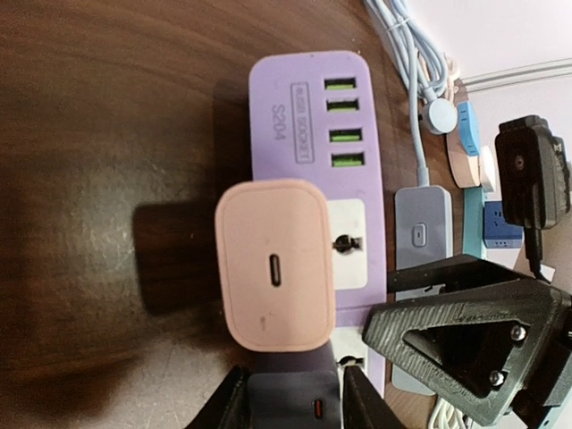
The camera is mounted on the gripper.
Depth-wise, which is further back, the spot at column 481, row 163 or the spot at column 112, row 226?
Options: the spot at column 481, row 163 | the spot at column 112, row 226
the spot at column 481, row 163
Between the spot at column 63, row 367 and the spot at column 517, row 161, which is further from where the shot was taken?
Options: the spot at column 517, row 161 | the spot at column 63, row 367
the spot at column 517, row 161
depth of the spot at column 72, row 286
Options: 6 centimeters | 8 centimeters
8 centimeters
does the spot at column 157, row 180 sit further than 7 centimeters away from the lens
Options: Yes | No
Yes
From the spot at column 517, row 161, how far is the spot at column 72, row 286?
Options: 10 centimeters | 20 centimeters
20 centimeters
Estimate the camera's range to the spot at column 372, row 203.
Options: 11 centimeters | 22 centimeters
11 centimeters
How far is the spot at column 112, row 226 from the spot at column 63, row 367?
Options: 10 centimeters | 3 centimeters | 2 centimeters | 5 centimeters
5 centimeters
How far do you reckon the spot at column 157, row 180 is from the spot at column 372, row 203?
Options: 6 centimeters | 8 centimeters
8 centimeters
